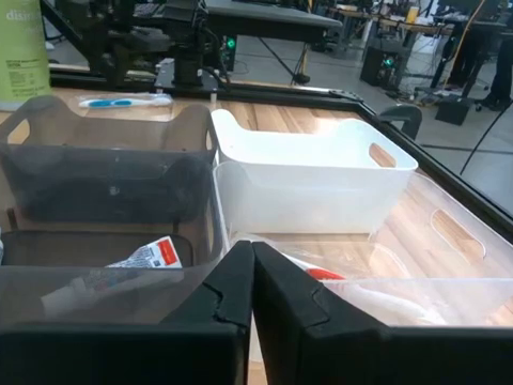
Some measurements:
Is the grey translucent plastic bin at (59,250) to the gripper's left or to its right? Should be left.
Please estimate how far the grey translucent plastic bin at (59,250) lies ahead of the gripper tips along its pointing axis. Roughly 168 mm.
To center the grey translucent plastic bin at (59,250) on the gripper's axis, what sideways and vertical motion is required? You'd move 154 mm to the left and 95 mm down.
